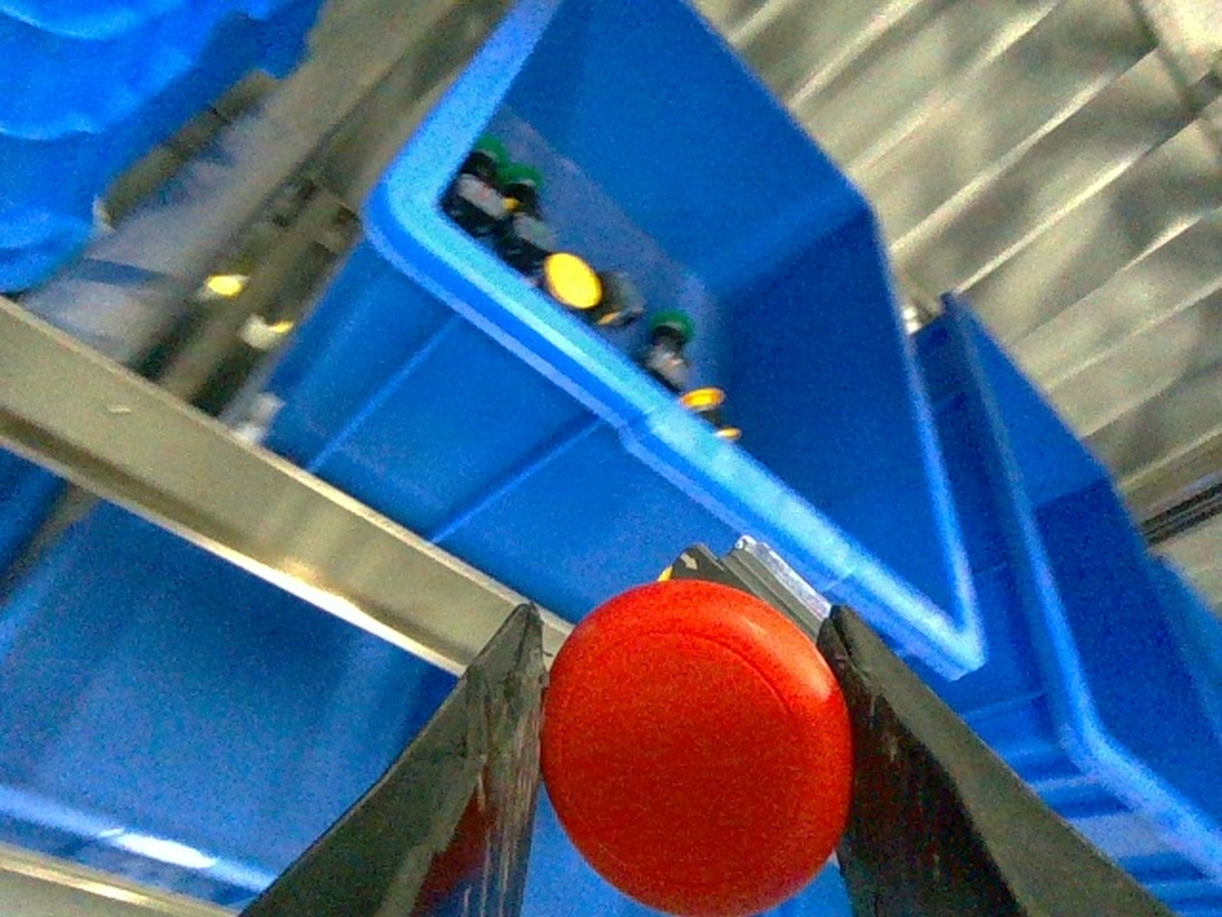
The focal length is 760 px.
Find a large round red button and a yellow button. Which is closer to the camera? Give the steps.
Large round red button: at (697, 746), depth ≈ 8.1 cm
Yellow button: at (571, 285), depth ≈ 55.5 cm
Depths: 8.1 < 55.5
Answer: large round red button
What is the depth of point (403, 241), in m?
0.240
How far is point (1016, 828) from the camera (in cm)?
6.3
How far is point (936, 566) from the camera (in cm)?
44.3
